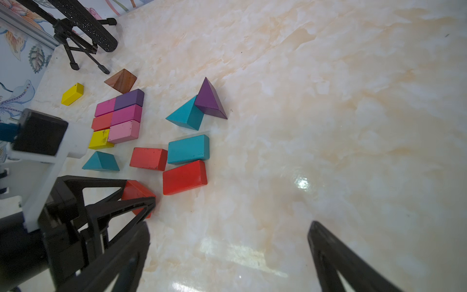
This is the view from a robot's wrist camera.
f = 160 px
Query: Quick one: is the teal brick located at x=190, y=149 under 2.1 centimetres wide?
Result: no
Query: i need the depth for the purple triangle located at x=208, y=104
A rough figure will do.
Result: roughly 22 centimetres
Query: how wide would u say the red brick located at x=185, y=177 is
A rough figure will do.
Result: roughly 3 centimetres
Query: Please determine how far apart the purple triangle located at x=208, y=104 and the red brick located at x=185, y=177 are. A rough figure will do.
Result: roughly 10 centimetres
